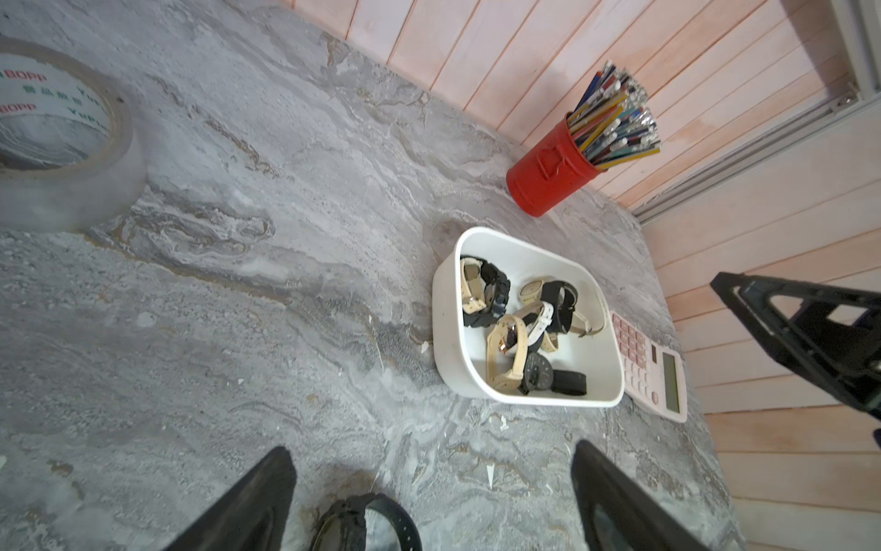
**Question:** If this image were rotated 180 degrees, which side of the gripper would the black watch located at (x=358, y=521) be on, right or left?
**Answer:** right

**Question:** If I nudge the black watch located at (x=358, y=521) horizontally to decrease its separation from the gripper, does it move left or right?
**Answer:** right

